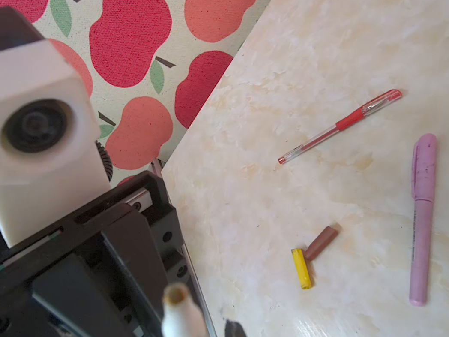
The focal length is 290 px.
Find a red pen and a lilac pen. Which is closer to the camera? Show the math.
Red pen: pixel (377, 103), depth ≈ 31.1 cm
Lilac pen: pixel (423, 180), depth ≈ 24.8 cm
Depths: 24.8 < 31.1
Closer: lilac pen
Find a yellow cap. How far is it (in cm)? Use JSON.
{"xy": [297, 251], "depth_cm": 31.7}
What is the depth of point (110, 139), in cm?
66.4
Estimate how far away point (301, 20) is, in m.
0.464
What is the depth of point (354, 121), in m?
0.327
